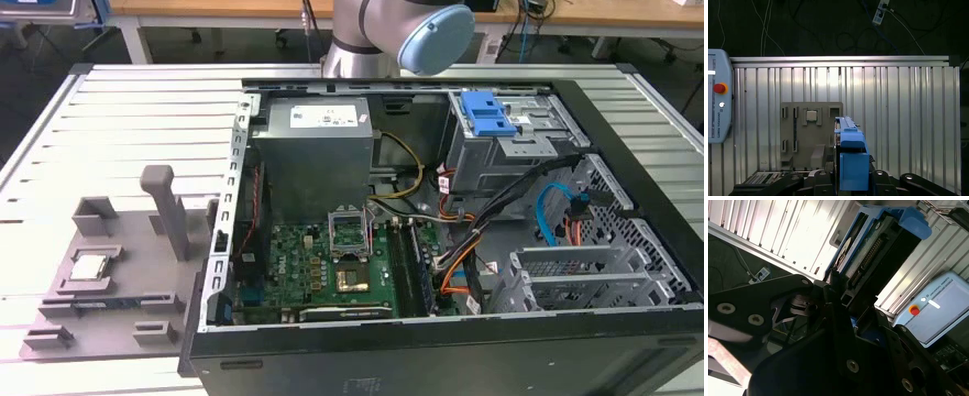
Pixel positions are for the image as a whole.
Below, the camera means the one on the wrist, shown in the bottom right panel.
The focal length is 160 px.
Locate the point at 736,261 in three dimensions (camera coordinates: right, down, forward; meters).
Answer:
(-0.904, -0.315, 1.428)

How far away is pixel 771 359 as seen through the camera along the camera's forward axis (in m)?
0.06

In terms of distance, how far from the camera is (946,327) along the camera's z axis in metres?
0.64

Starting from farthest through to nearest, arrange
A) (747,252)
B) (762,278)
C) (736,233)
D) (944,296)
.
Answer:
(762,278) → (747,252) → (944,296) → (736,233)

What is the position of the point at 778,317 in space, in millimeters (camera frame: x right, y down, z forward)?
(-35, 12, 95)

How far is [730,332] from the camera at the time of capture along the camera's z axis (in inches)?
2.42

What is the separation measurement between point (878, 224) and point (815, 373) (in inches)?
4.40

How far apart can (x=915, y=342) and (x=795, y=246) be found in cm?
50.0

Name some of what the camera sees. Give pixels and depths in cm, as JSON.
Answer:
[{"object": "disk", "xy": [871, 248], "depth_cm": 11.4}]

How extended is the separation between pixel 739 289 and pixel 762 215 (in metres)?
0.50

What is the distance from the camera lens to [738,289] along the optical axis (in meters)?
0.08

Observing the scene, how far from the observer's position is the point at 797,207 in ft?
1.53

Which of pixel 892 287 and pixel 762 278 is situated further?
pixel 762 278

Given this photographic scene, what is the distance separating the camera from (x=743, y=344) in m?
0.06

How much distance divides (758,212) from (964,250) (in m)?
0.66

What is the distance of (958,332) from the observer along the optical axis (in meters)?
1.83

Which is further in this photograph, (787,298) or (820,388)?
(787,298)

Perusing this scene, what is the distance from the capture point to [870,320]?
0.407 feet
